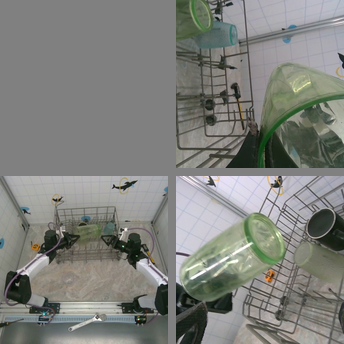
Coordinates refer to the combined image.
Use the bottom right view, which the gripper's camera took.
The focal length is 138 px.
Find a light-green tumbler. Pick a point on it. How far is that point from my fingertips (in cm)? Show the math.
Where the fingertips would meet: at (272, 310), depth ≈ 9.5 cm
Light-green tumbler: at (228, 261), depth ≈ 15.2 cm
Ahead = object depth − fingertip depth = 15.2 − 9.5 = 5.7 cm
Right of the fingertips ≈ -4.8 cm
Down from the fingertips ≈ -3.3 cm
Straight-line distance = √(ahead² + right² + down²) = √(5.7² + (-4.8)² + (-3.3)²) = 8.1 cm
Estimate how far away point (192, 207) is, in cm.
70.7
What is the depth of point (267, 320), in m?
0.555
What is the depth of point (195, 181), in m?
0.694
